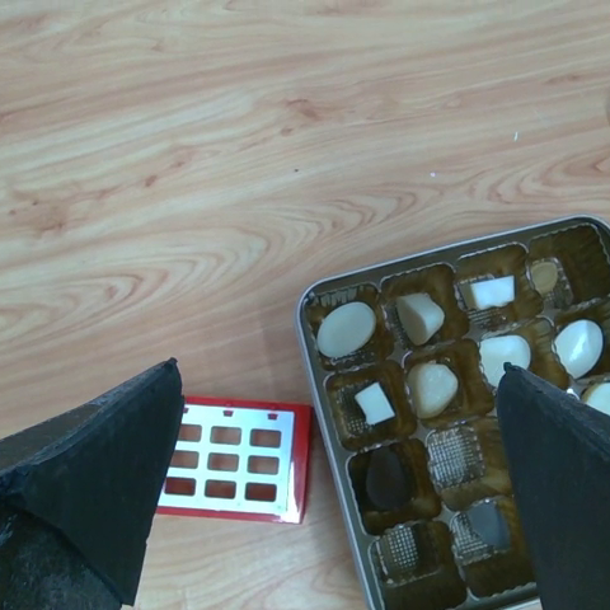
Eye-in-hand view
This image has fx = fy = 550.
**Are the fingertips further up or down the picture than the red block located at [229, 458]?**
up

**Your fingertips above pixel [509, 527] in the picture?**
yes

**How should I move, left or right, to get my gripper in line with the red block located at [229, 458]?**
left

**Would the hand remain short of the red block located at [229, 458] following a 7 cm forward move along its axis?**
no

